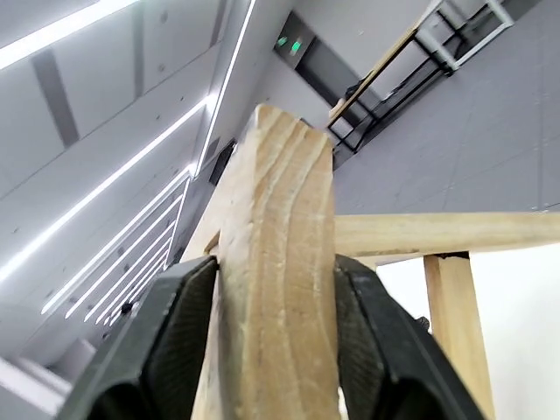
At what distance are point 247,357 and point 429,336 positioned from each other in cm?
4.4

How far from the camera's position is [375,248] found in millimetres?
121

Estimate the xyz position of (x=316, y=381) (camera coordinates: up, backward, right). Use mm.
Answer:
(-40, -72, 11)

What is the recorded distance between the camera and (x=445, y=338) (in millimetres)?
150

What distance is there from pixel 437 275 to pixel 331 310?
109mm

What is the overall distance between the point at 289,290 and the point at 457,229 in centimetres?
11.5

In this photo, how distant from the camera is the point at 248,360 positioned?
0.225 ft

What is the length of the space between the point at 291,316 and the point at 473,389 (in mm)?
141

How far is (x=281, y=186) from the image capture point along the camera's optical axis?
0.291ft

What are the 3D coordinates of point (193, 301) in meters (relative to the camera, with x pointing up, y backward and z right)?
(-0.019, -0.073, -0.022)

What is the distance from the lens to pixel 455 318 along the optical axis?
0.153 meters

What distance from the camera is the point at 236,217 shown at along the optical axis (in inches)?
3.55

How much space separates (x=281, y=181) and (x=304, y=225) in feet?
0.057

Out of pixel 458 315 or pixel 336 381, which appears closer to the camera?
pixel 336 381

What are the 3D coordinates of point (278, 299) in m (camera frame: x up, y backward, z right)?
(-0.019, -0.075, 0.001)

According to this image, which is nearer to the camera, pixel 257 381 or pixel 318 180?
pixel 257 381

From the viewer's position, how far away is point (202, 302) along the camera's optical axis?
0.079 metres

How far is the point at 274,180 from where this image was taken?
0.292 ft

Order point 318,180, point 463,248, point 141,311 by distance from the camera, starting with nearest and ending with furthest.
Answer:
1. point 141,311
2. point 318,180
3. point 463,248

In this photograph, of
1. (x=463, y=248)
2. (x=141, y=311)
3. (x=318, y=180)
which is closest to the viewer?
(x=141, y=311)

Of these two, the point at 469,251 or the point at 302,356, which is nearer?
the point at 302,356

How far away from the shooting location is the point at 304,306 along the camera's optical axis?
0.251 ft
